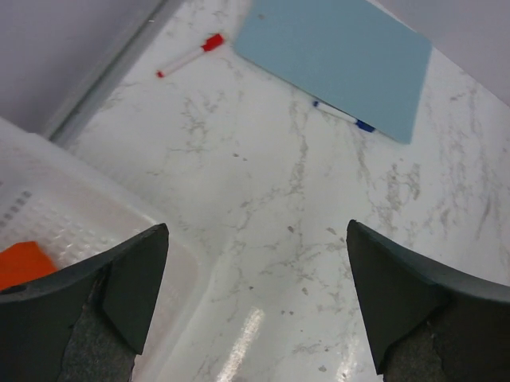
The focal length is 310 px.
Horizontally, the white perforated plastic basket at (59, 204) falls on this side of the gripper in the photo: left
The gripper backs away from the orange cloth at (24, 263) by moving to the right.
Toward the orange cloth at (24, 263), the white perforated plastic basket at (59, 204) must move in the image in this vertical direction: down.
